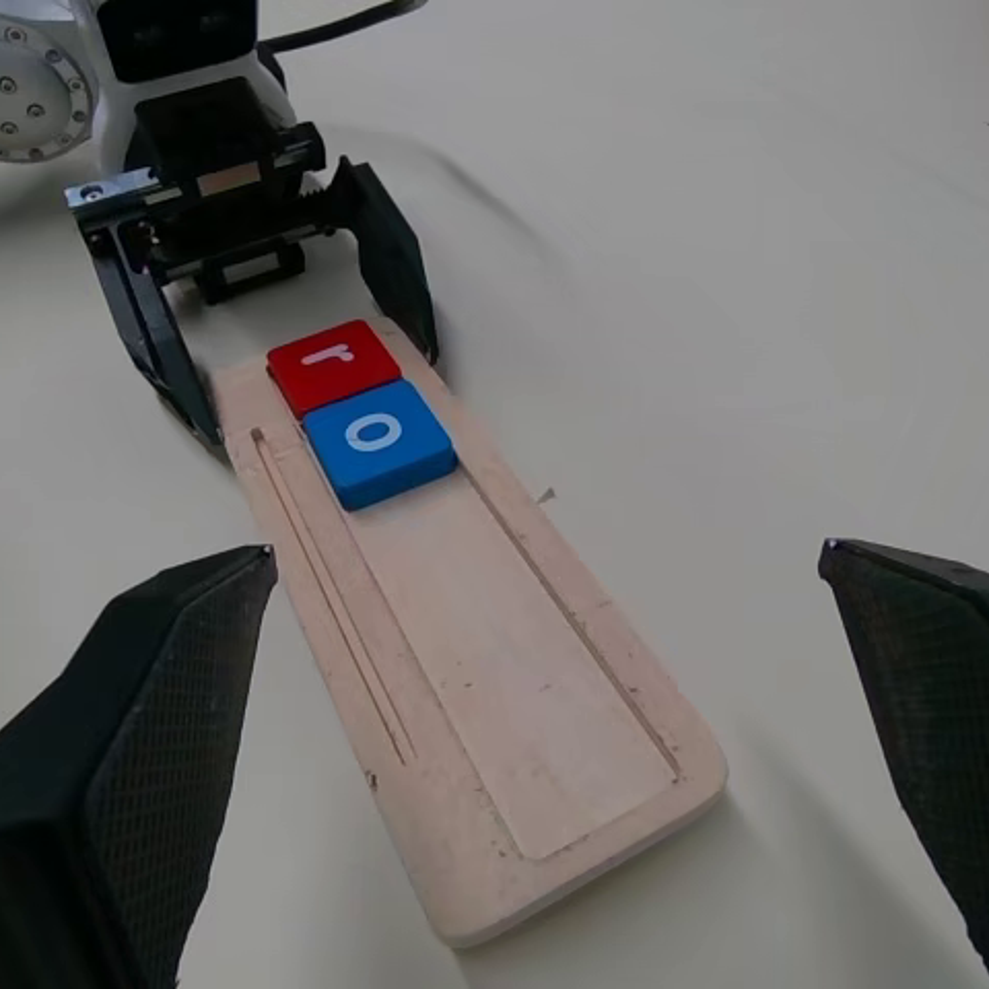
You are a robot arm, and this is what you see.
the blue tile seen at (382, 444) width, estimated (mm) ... 31
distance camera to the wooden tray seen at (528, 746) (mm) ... 160
